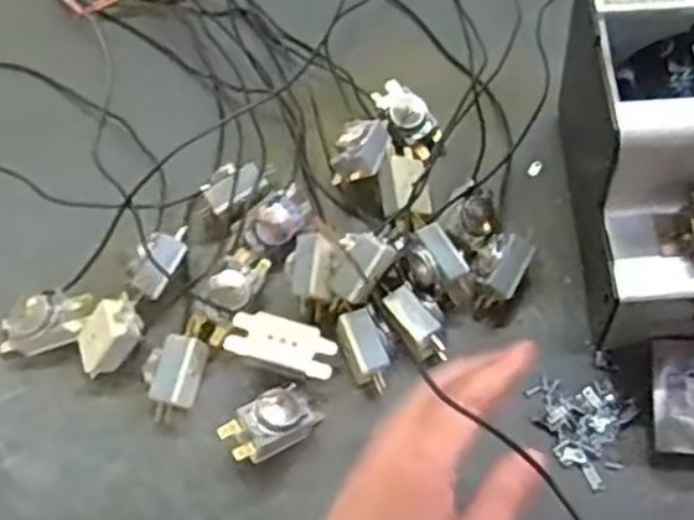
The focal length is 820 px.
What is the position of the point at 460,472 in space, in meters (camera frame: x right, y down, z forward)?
(0.051, 0.091, 0.356)

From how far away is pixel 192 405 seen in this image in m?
0.499

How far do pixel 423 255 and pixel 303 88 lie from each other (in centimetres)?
15.8

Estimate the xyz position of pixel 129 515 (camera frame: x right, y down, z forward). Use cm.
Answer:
(-11.6, 13.9, 48.1)

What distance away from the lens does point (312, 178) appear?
53.2 cm

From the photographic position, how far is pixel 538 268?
512 millimetres

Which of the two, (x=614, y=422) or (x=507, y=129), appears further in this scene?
(x=507, y=129)

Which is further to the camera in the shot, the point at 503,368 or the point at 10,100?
the point at 10,100

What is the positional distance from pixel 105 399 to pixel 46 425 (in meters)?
0.036

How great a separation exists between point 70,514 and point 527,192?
33.5 cm

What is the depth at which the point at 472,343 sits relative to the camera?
49.3 cm

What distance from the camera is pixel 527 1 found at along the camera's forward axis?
0.573m

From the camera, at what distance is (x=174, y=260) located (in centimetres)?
51.7

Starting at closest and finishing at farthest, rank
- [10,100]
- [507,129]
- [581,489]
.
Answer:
[581,489], [507,129], [10,100]

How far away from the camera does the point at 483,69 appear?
0.555 m

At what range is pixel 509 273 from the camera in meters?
0.481

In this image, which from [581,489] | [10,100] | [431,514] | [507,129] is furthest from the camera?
[10,100]

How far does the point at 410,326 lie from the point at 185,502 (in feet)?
0.518

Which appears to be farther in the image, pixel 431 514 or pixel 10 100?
pixel 10 100

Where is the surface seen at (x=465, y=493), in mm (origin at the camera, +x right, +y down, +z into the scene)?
(52, 100, 353)

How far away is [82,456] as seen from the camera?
0.499 meters

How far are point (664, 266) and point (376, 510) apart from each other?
7.77 inches

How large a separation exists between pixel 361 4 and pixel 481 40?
10.1cm
